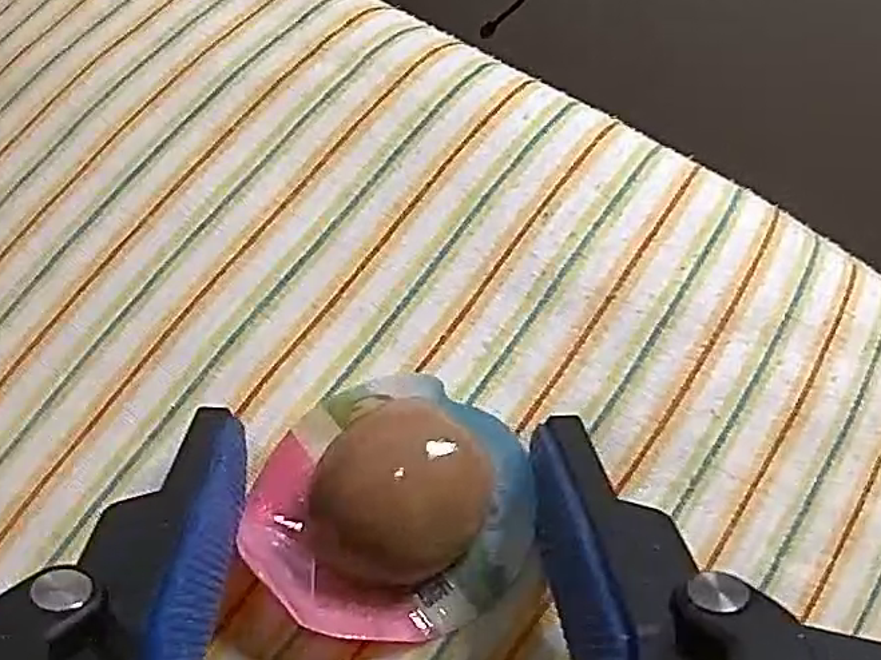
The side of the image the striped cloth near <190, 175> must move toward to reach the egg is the right.
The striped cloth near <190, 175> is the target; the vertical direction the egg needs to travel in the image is up.
